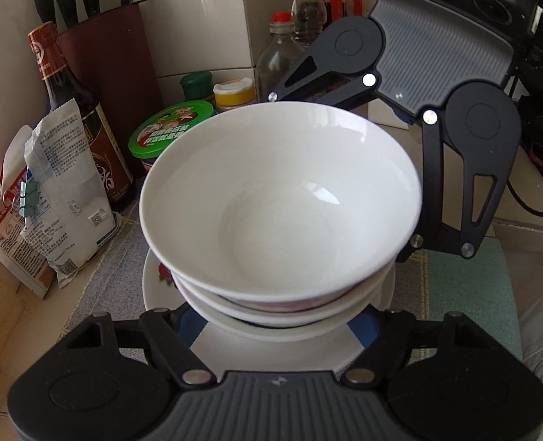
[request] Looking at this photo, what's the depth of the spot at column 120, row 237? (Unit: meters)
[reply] 0.272 metres
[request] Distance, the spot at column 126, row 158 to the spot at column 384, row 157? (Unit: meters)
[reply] 0.297 metres
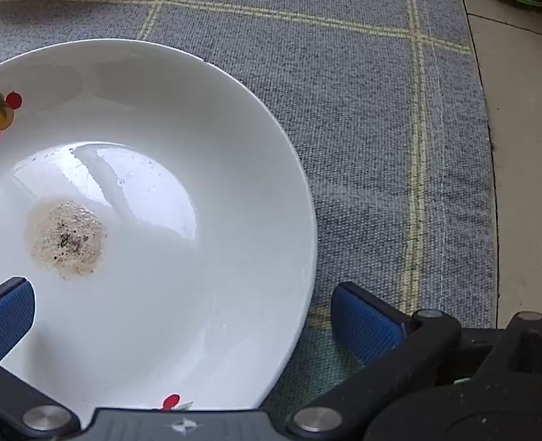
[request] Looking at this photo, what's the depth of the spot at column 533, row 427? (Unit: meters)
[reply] 0.055 metres
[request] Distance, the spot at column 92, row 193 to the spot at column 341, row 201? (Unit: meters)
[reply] 0.099 metres
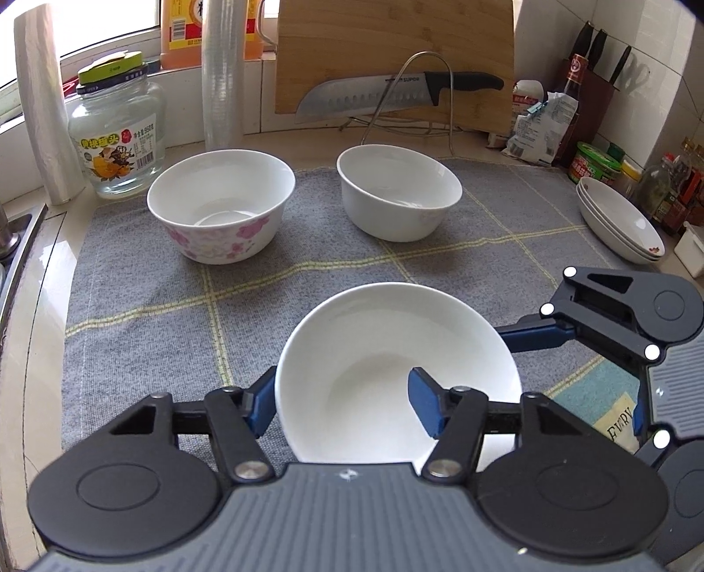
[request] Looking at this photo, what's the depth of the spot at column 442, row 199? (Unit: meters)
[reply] 0.278 metres
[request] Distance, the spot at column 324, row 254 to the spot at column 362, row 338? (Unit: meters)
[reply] 0.100 metres
